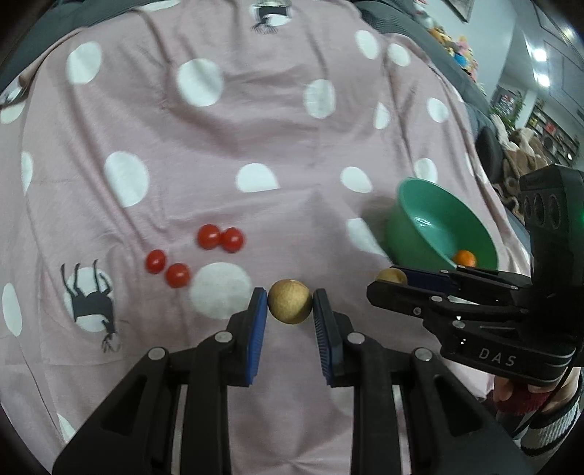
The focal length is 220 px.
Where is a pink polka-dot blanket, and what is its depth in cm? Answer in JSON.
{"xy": [255, 128], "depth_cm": 30.0}
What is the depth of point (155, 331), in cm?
18.3
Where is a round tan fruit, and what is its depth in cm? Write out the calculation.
Pixel: (290, 301)
Endpoints: (290, 279), (290, 324)
Apparent size = 324 - 279 = 45 px
Physical size: about 2.5 cm
Depth = focal length * physical size / apparent size = 220 * 2.5 / 45 = 12.2 cm
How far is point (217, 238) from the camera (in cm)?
25.8
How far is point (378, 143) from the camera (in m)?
0.455
